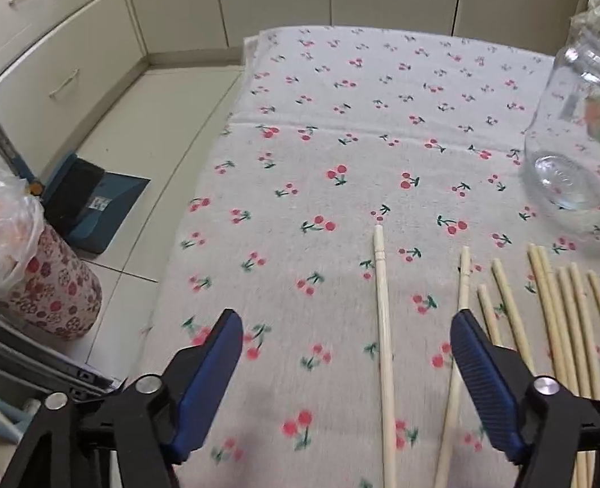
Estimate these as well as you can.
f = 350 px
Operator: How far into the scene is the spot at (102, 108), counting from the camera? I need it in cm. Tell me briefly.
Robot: I'd estimate 103.4 cm.
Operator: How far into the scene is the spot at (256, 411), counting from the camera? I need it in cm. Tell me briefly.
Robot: I'd estimate 14.8 cm.
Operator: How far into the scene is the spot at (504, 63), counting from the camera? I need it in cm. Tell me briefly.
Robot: I'd estimate 29.7 cm.
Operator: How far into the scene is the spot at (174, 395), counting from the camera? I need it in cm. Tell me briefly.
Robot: I'd estimate 7.6 cm.
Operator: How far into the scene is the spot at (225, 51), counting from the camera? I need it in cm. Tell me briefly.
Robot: I'd estimate 109.1 cm.
